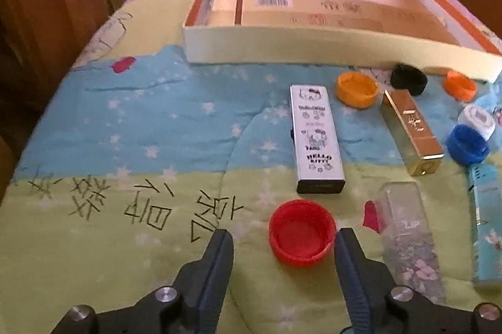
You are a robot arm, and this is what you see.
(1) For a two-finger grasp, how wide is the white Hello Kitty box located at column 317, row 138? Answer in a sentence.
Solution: The width of the white Hello Kitty box located at column 317, row 138 is 2.6 cm.
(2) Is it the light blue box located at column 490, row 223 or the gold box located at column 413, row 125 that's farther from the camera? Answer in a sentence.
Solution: Ranking the light blue box located at column 490, row 223 and the gold box located at column 413, row 125 by depth, the farther comes out as the gold box.
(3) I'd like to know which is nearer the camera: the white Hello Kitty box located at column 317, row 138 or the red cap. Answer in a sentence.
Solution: For the white Hello Kitty box located at column 317, row 138 versus the red cap, closer to the camera is the red cap.
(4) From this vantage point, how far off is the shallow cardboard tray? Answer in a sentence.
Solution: Along the camera's viewing axis, the shallow cardboard tray is 21.9 cm out.
